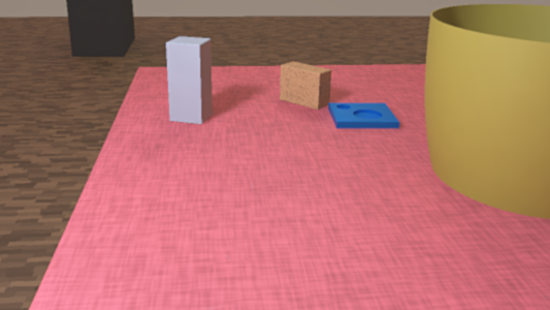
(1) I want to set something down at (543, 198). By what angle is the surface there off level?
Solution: 76°.
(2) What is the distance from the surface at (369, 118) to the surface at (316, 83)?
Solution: 3 inches.
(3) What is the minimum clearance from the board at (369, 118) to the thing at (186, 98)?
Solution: 6 inches.
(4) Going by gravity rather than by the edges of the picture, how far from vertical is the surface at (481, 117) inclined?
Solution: 6°.
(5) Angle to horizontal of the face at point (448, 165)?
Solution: 77°.
